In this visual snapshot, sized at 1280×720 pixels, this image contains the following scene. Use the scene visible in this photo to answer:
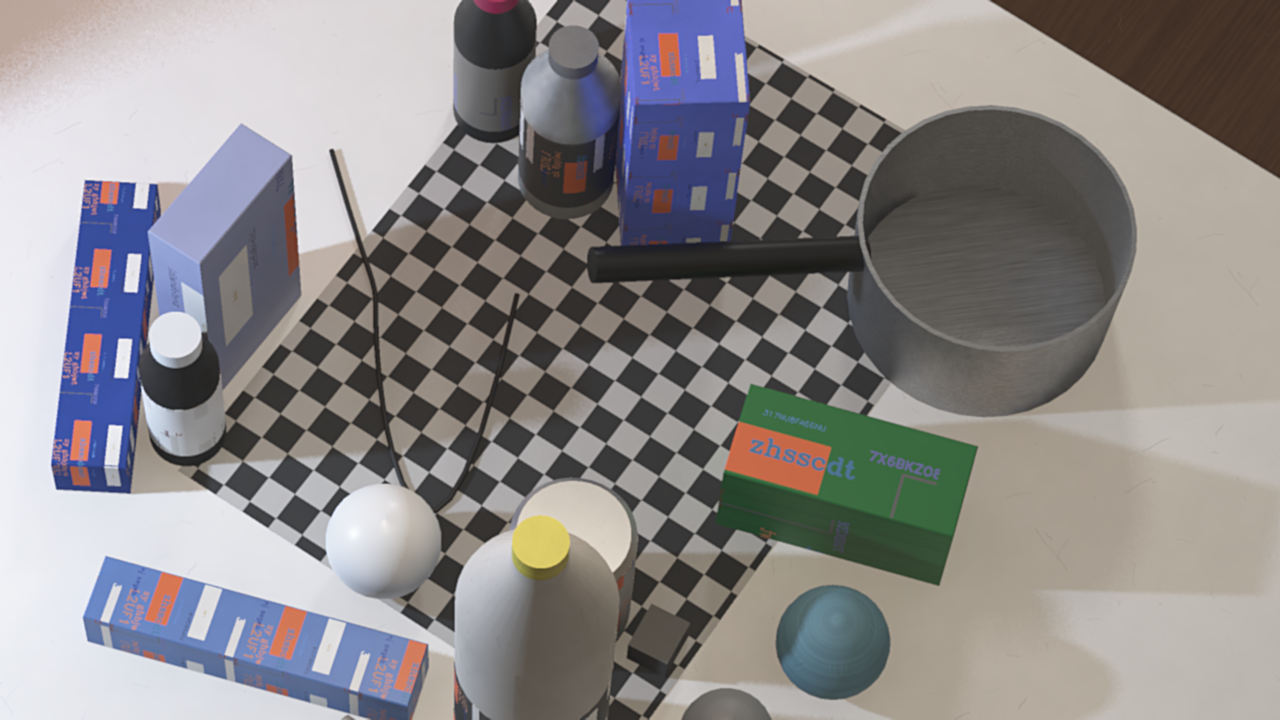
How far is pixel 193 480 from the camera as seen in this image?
235.6cm

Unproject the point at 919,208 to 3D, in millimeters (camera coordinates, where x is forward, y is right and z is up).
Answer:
(2460, 177, 96)

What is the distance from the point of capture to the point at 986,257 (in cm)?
244.6

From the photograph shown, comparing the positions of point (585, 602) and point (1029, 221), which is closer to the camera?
point (585, 602)

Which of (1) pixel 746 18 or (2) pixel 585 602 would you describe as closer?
(2) pixel 585 602

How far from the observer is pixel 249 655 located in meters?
2.266

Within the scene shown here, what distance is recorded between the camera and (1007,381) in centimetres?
235.4

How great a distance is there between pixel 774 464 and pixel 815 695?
0.138 metres

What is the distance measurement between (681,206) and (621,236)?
0.060 m

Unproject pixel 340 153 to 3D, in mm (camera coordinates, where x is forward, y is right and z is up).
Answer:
(2463, -190, 131)

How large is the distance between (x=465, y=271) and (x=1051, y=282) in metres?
0.368

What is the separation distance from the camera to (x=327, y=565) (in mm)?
2335

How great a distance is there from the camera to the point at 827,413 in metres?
2.313

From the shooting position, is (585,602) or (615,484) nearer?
(585,602)

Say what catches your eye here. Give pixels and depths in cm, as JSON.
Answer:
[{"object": "pot", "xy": [956, 259], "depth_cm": 244.5}, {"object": "bottle", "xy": [568, 126], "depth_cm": 234.9}]

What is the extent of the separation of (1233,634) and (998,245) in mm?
292

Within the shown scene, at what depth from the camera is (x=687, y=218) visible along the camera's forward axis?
7.870 ft

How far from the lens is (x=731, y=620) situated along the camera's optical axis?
7.649 feet
